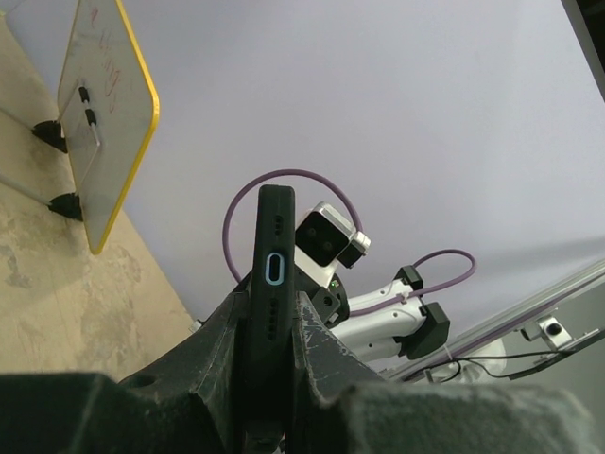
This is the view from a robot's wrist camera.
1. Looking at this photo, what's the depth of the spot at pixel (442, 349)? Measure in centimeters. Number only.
85.7
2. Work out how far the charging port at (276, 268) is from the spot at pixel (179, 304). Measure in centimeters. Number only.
74.6
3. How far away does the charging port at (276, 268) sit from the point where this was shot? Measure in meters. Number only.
0.112
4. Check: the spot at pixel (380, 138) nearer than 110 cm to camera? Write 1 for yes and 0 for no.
1
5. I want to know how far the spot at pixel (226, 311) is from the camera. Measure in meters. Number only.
0.117
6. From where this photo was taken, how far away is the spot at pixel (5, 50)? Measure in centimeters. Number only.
67.5
